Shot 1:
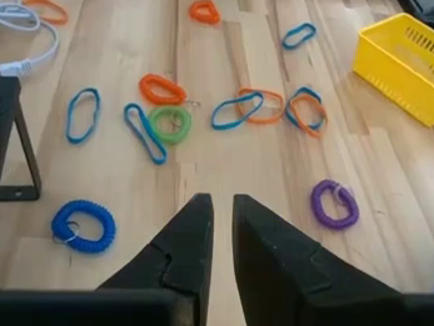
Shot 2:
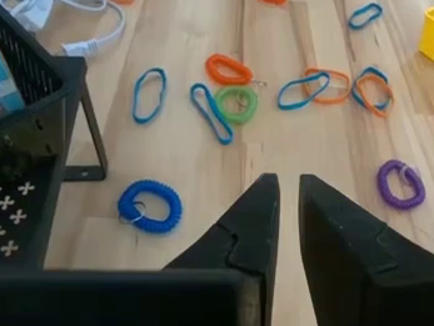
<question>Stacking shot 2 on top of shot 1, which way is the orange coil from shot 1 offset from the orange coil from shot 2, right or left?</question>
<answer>Left.</answer>
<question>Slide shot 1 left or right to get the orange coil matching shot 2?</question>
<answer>Right.</answer>
